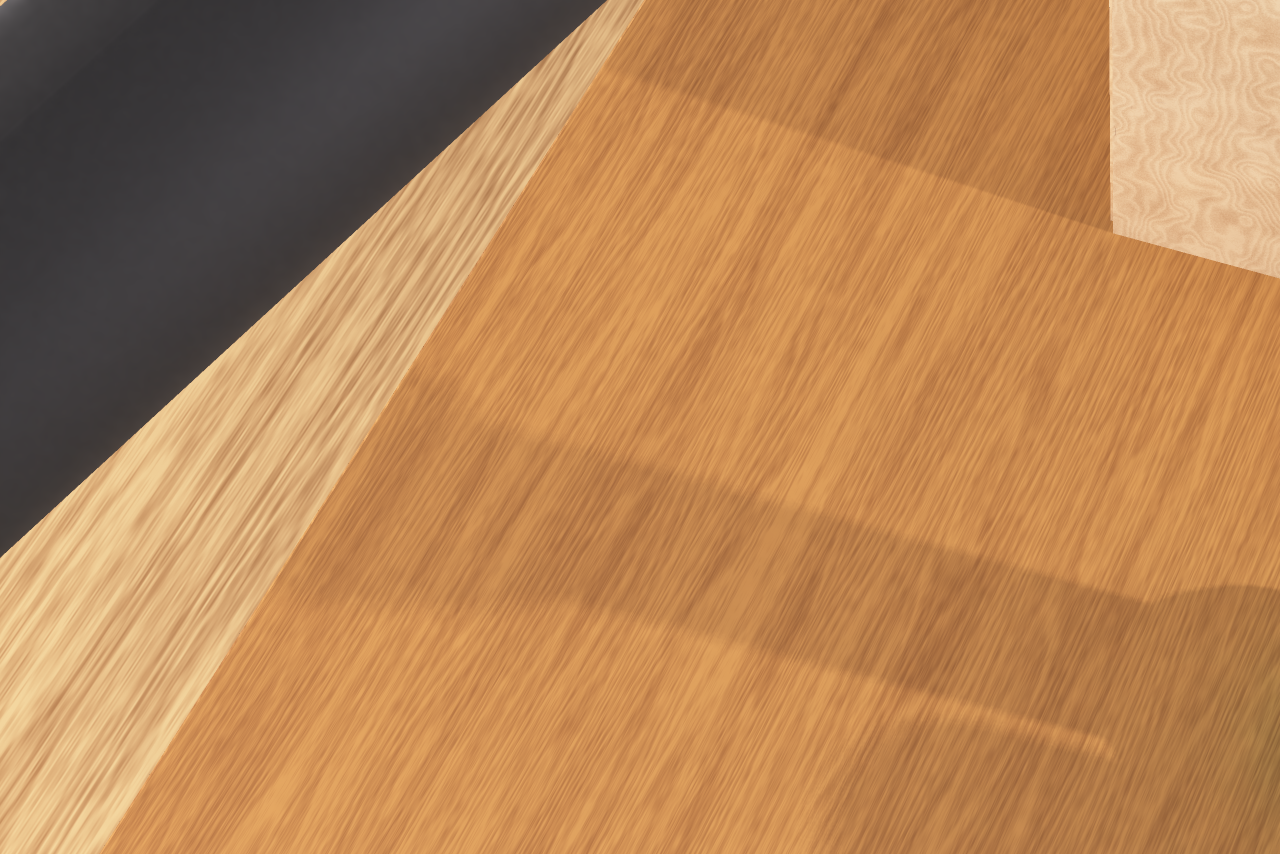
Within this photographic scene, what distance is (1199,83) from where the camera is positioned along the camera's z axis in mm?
1010

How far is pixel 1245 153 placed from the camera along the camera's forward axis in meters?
1.030

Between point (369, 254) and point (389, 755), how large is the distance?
115.3 cm

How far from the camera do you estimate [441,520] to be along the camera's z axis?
1.071 metres

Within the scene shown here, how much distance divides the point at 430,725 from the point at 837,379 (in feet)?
0.726

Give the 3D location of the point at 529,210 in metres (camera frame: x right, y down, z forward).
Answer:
(-0.049, -0.095, 1.162)

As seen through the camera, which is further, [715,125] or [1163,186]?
[715,125]

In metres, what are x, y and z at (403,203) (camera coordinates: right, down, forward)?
(-0.193, -0.183, 2.152)

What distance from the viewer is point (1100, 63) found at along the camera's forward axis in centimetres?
116.3

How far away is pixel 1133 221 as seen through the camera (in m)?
1.094

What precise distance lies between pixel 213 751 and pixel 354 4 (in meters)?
0.712

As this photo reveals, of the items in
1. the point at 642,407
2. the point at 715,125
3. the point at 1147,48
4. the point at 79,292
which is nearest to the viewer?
the point at 79,292

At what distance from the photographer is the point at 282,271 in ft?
1.184

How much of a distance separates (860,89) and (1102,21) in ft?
0.370

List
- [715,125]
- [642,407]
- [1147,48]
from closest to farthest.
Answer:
[1147,48] → [642,407] → [715,125]

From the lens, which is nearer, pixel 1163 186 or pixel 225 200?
pixel 225 200

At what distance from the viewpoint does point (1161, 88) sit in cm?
102.2

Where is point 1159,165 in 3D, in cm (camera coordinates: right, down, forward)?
(20.9, -10.5, 105.9)

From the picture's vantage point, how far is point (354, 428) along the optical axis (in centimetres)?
202.4

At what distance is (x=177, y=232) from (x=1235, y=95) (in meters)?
0.728

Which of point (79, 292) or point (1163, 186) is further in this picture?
point (1163, 186)

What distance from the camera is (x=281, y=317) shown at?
6.890ft

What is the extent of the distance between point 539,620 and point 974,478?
0.181 m
